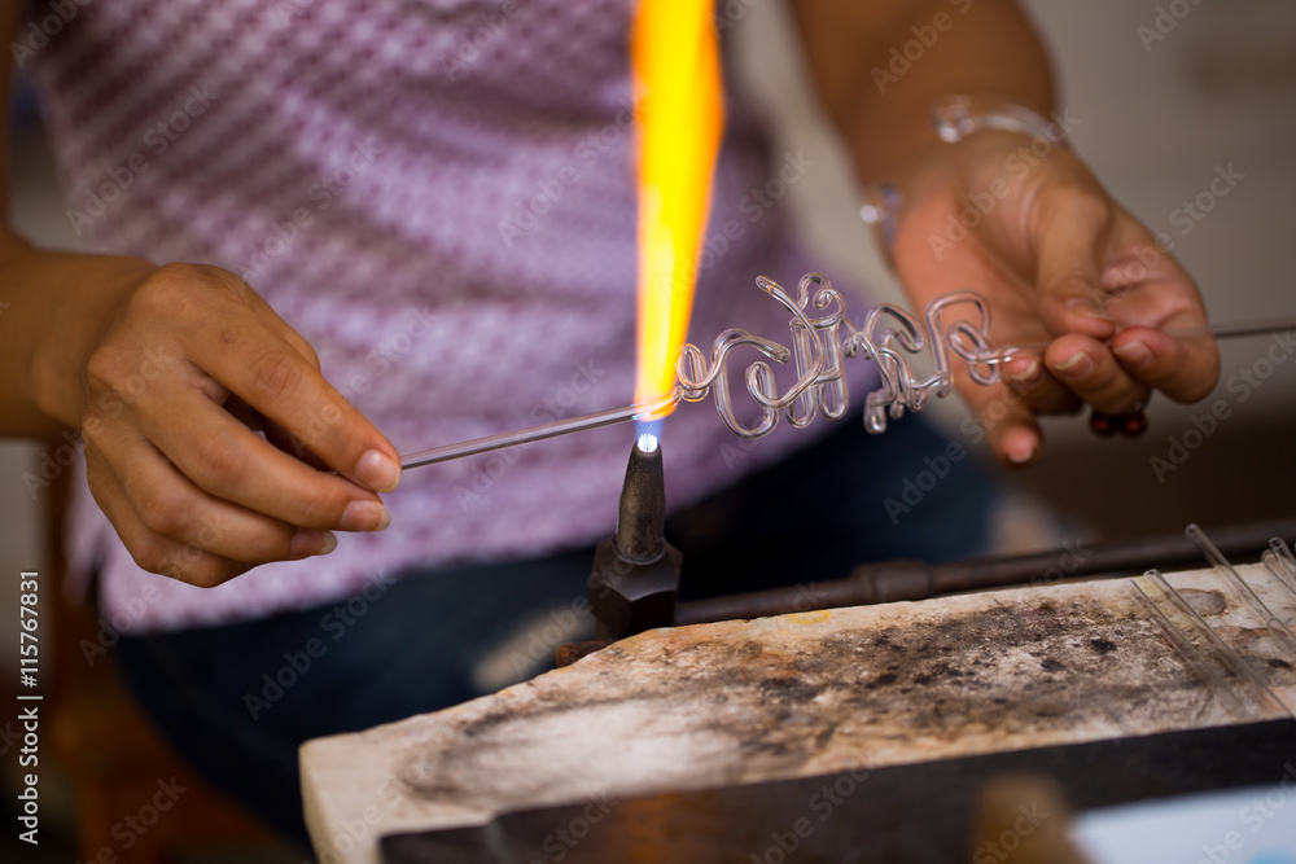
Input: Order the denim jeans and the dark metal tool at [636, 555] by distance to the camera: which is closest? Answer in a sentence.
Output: Out of the denim jeans and the dark metal tool at [636, 555], closest to the camera is the dark metal tool.
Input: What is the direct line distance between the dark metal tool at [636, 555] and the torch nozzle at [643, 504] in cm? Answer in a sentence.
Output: The actual distance between the dark metal tool at [636, 555] and the torch nozzle at [643, 504] is close to 1.8 cm.
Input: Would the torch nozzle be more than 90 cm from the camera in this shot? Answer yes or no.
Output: no
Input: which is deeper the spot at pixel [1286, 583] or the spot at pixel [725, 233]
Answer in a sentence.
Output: From the camera's viewpoint, the farther of the spot at pixel [1286, 583] and the spot at pixel [725, 233] is the spot at pixel [725, 233].
